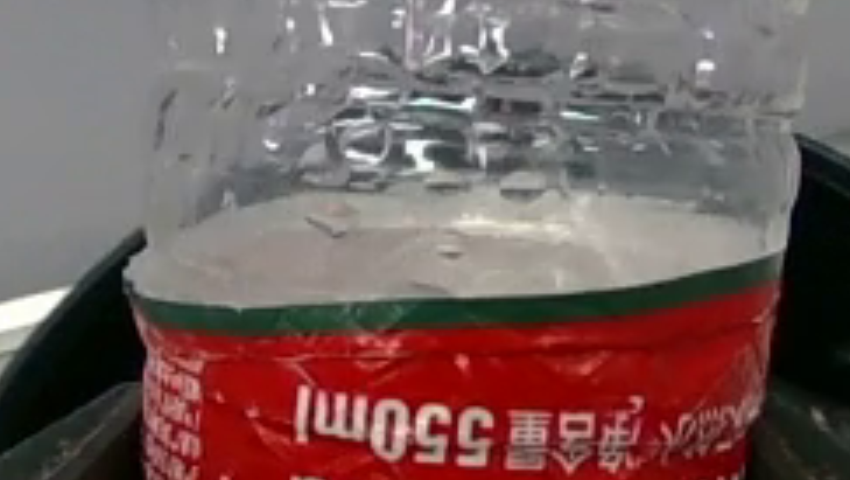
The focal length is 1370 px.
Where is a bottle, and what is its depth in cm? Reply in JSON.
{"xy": [456, 275], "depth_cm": 11.1}
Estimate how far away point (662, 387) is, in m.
0.114
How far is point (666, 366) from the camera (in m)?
0.114
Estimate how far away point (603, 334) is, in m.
0.112
